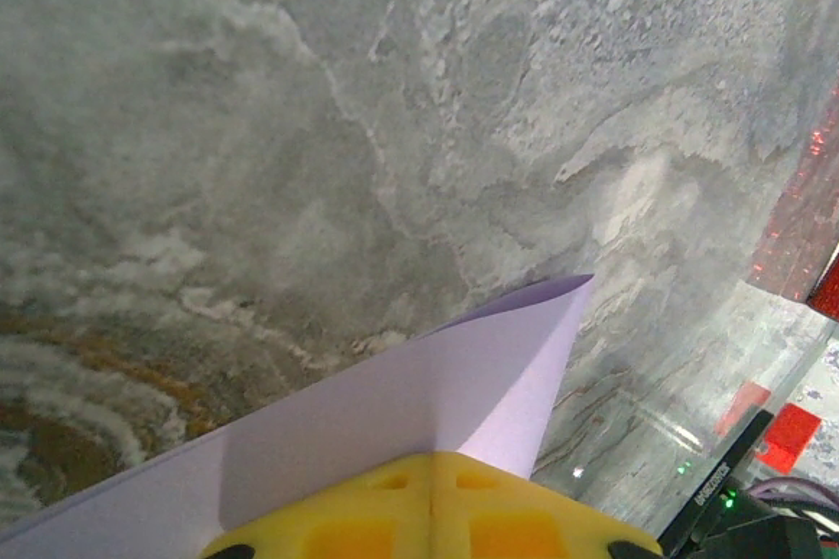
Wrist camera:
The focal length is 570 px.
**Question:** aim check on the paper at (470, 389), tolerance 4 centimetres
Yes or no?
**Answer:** Yes.

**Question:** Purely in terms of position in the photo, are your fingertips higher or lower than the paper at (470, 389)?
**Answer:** Lower.

